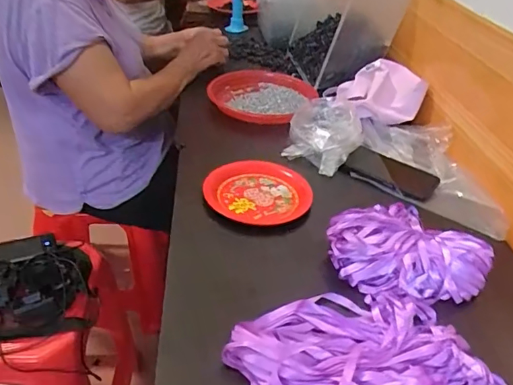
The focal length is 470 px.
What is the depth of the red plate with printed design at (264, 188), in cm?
75.1
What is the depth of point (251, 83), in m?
1.028
